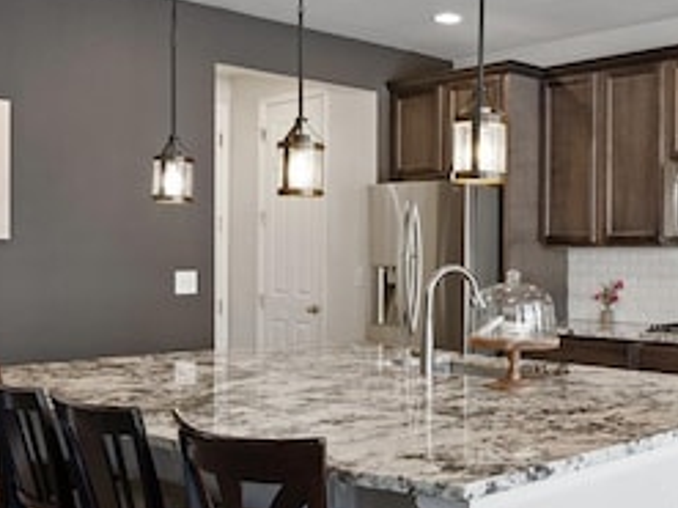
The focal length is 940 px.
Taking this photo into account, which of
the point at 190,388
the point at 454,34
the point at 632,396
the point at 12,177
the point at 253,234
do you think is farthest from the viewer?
the point at 253,234

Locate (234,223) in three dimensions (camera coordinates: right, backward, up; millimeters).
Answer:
(-725, -7140, 221)

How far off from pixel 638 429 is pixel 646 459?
0.12 metres

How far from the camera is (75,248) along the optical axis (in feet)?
16.5

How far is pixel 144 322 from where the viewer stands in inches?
207

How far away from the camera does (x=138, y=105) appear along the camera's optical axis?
5243 millimetres

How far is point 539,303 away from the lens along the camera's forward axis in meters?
2.67

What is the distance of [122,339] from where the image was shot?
519cm

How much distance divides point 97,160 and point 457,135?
9.62ft

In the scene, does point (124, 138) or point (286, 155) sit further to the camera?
point (124, 138)

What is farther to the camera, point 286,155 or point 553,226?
point 553,226

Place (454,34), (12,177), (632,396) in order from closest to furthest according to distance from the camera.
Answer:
(632,396) → (12,177) → (454,34)

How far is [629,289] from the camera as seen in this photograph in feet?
18.1

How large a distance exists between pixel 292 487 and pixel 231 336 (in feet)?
17.6

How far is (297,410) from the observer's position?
8.22 ft

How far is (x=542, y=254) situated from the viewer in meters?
5.74

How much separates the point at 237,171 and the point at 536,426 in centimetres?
530

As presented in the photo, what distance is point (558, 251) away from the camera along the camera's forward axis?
19.2 ft

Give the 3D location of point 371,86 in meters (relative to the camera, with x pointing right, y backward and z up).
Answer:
(0.24, -6.29, 1.11)

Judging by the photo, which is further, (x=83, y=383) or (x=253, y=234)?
(x=253, y=234)

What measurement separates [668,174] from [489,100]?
3.95ft

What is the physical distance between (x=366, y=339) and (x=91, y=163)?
196 centimetres

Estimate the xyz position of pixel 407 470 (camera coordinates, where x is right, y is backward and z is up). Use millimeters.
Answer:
(132, -1749, -403)
